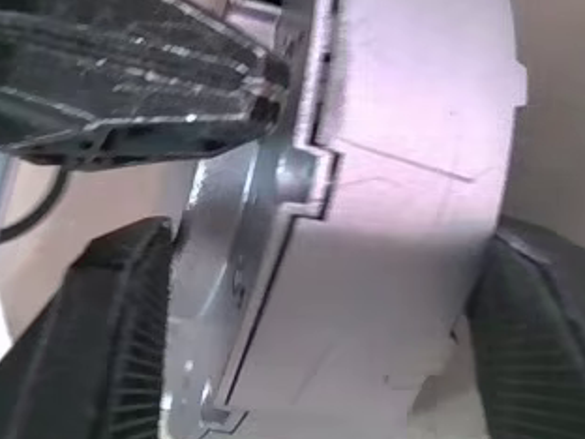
How far is the motor housing seen at (379, 156) from where the picture was taken?
About 80 mm

Checking: how far is pixel (304, 428) from my camera right now?
About 100 mm

What's the camera depth reading for pixel (199, 21)?
About 86 mm

how far is pixel (312, 34) from pixel (342, 77) in real life
About 6 mm

Give the depth of pixel (342, 77) relative to the camera.
About 80 mm

How far does pixel (254, 186) lie from the point of view of this shot?
About 94 mm

how far the motor housing seen at (379, 156) from pixel (254, 186)
About 20 mm

In this picture, how far from the camera is pixel (150, 378)?
About 77 mm

